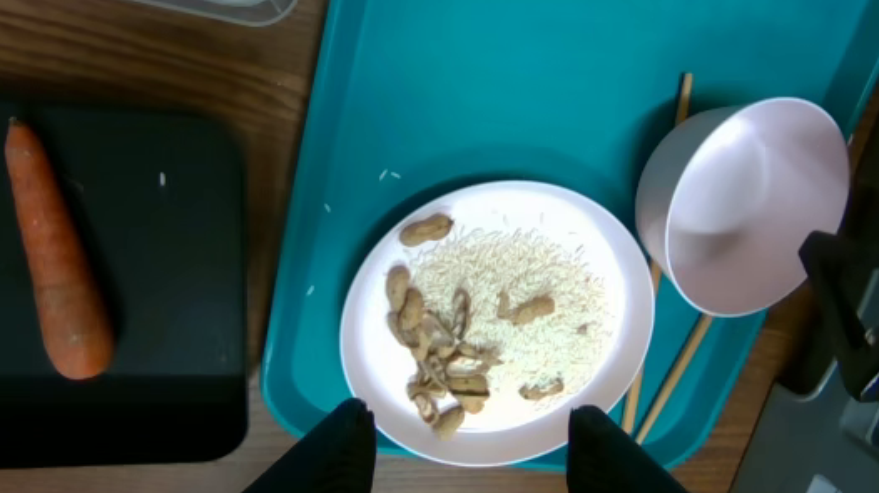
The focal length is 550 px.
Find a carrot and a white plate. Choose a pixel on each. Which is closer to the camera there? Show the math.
Carrot: pixel (59, 251), depth ≈ 25.7 cm
White plate: pixel (497, 318), depth ≈ 31.4 cm
Compare the depths: 25.7 < 31.4
Answer: carrot
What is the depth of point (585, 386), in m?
0.353
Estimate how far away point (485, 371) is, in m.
0.329
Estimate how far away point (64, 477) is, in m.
0.320
